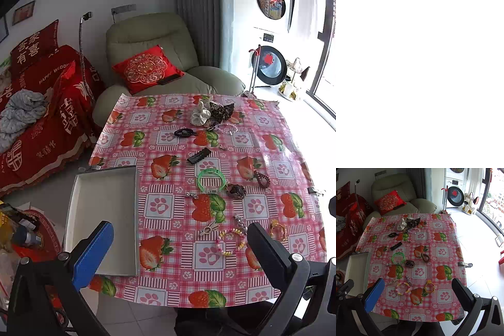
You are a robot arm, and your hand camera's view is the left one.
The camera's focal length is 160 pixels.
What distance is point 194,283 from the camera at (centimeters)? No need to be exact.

28 cm.

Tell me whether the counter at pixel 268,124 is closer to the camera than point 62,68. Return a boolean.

True

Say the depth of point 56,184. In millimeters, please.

1157 mm.

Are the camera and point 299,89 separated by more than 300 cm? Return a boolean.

False

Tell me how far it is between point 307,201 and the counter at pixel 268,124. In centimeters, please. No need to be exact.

34 cm.

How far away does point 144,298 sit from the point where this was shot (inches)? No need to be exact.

11 in.

